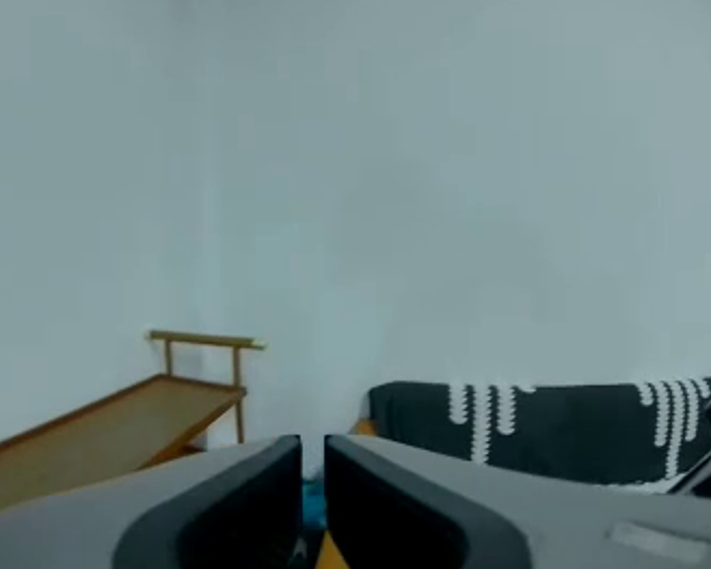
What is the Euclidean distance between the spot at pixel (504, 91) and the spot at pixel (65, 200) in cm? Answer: 114.6
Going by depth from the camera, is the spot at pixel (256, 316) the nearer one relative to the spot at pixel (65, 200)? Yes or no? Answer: No.
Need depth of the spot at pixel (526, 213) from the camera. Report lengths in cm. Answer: 84.8
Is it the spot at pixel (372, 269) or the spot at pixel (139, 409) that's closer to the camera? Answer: spot at pixel (139, 409)
